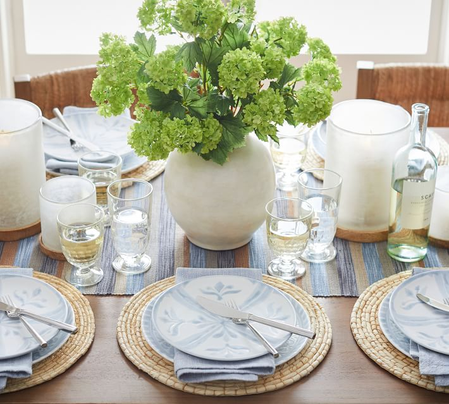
Query: In actual size, not how it looks in the picture, is the round woven placemat at (223,389) or the stainless steel knife at (248,316) bigger?
Result: round woven placemat
Query: Estimate the true distance between the round woven placemat at (223,389) and the stainless steel knife at (248,316). (in m)
Result: 0.15
Query: Looking at the green glass wine bottle, how wide is it? (in m)
Result: 0.08
Query: how long the blue and white patterned dinner plate at (282,349) is? (in m)
Result: 0.27
Query: From where this photo was taken, how far away is the white candle in glass hurricane at (365,159)? (in m)
Result: 1.96
Query: As seen in the photo, which lies farther from the camera: the round woven placemat at (223,389) or the green glass wine bottle?
Result: green glass wine bottle
Query: Tell me the actual length of the stacked plate at (219,330). (in m)
Result: 0.28
Query: longest dimension the white candle in glass hurricane at (365,159)
(in m)
Result: 0.25
